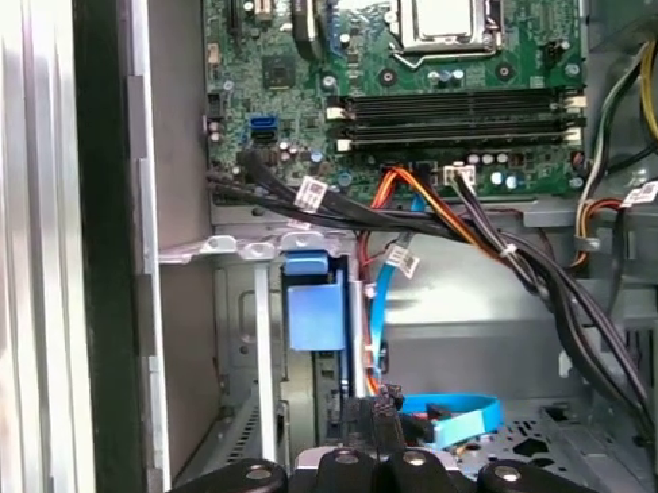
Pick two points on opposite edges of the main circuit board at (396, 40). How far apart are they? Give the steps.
Actual size: about 24.4 cm
Endpoints: (207, 40), (580, 40)
Size in the image = 580 - 207 = 373 px
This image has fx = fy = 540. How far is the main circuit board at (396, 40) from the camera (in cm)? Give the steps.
Depth = focal length * actual size / size in the image = 540 * 24.4 / 373 = 35.3 cm
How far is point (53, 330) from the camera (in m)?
0.38
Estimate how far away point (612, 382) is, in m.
0.24
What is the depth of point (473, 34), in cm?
34.4
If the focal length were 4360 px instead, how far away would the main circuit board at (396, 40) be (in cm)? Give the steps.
Depth = focal length * actual size / size in the image = 4360 * 24.4 / 373 = 285.2 cm
